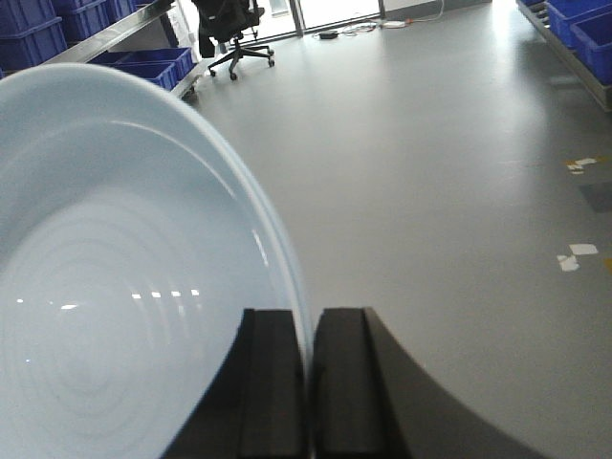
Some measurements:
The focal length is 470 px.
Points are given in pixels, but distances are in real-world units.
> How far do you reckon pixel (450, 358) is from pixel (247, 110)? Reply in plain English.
distance from pixel (450, 358) to pixel (247, 110) is roughly 8.1 feet
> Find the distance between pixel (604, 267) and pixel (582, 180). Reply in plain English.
Taking depth into account, pixel (604, 267) and pixel (582, 180) are 1.6 feet apart.
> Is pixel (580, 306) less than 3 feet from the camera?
No.
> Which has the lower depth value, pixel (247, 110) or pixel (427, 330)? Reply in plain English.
Of pixel (247, 110) and pixel (427, 330), the shallower in depth is pixel (427, 330).
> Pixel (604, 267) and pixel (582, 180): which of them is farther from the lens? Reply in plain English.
In terms of distance to the camera, between pixel (604, 267) and pixel (582, 180) the larger belongs to pixel (582, 180).
